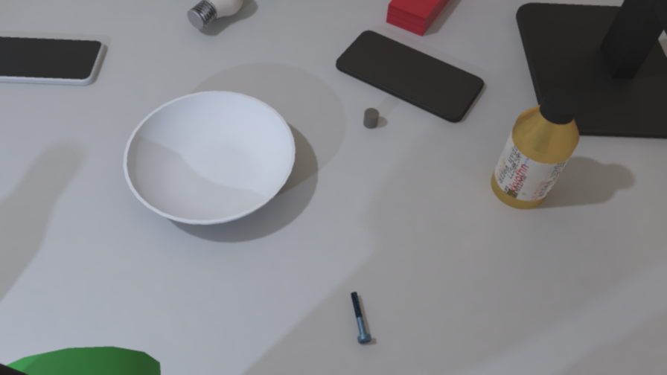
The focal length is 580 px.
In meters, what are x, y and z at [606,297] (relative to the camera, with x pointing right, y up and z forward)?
(0.244, -0.098, 0.521)

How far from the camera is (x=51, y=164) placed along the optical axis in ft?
1.909

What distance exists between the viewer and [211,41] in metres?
0.698

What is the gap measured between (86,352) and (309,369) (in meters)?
0.236

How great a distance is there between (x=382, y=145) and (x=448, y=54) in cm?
16.9

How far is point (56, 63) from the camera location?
0.654m

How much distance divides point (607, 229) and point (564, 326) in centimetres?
11.9

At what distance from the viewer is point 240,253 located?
53.2 cm

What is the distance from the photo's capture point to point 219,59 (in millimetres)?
680

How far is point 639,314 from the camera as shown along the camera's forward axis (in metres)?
0.512

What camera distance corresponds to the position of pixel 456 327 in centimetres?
49.9

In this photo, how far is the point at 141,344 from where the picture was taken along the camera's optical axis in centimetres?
47.9

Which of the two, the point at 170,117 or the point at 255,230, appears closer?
the point at 255,230

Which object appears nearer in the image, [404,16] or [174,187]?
[174,187]

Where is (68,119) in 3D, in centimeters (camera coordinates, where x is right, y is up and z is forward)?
(-28.2, 7.2, 61.7)

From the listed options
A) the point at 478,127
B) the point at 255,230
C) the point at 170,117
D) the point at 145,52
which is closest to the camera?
the point at 255,230

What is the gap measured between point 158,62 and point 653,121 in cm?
55.8
